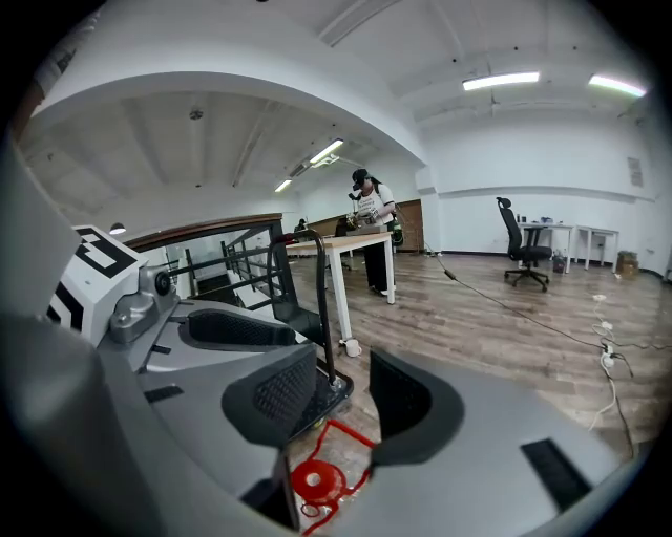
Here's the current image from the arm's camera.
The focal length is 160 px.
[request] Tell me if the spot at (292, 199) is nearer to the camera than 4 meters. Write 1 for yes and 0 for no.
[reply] 0
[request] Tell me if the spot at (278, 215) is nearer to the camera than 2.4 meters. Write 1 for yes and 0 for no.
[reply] 1
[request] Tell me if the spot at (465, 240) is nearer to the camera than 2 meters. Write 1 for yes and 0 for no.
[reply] 0
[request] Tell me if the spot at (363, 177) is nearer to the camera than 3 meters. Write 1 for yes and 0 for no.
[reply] 1
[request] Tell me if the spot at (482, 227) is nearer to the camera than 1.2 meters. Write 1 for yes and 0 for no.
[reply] 0
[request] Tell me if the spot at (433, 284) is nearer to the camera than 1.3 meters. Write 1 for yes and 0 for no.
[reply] 0
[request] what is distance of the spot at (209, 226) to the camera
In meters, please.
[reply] 0.74 meters
